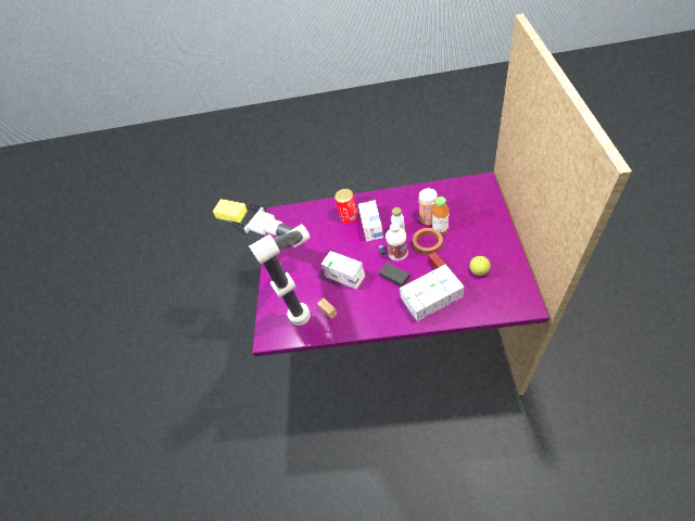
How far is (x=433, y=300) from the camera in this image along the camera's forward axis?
4.009ft

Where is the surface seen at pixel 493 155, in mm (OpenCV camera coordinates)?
(895, -642, 2540)

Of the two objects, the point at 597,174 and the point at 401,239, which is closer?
the point at 597,174

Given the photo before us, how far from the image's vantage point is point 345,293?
4.469 feet

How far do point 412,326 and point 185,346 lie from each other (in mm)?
1355

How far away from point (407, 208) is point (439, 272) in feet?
1.160

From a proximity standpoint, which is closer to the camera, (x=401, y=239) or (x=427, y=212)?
(x=401, y=239)

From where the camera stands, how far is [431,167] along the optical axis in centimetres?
257.3

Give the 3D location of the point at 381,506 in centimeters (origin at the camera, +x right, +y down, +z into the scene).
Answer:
(12.7, 91.5, 154.2)

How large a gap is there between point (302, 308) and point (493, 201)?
0.781m

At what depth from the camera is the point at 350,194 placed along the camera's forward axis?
1.459 metres

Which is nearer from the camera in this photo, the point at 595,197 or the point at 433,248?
the point at 595,197

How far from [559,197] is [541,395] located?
995 mm

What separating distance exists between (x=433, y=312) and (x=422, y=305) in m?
0.064

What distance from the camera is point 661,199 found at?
2.136 metres

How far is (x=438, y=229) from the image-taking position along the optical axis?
55.85 inches

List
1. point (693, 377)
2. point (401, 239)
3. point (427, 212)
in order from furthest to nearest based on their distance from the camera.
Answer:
point (693, 377) → point (427, 212) → point (401, 239)

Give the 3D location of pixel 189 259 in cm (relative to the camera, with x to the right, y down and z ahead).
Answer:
(-94.0, -0.3, 246.5)

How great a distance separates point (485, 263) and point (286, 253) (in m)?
0.692

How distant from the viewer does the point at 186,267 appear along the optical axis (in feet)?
7.984

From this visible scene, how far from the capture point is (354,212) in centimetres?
150.9

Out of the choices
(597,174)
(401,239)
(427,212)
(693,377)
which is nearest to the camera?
(597,174)

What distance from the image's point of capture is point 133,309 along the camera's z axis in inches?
91.06
